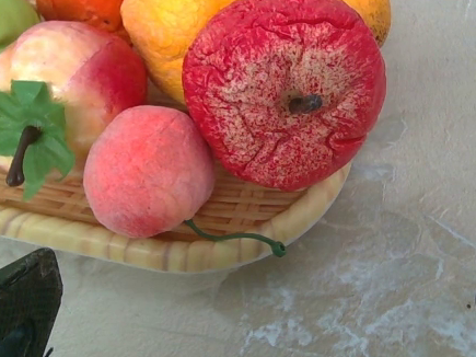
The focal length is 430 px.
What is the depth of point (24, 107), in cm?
13.5
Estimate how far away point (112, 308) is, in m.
0.15
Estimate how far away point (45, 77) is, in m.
0.14
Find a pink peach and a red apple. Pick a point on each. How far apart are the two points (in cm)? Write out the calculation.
Pink peach: pixel (148, 172), depth ≈ 12.7 cm
Red apple: pixel (285, 90), depth ≈ 12.2 cm
Offset in the image plane ≈ 4.6 cm
Depth offset = 12.7 − 12.2 = 0.5 cm
Distance = √(offset in the image plane² + depth offset²) = √(4.6² + 0.5²) = 4.6 cm
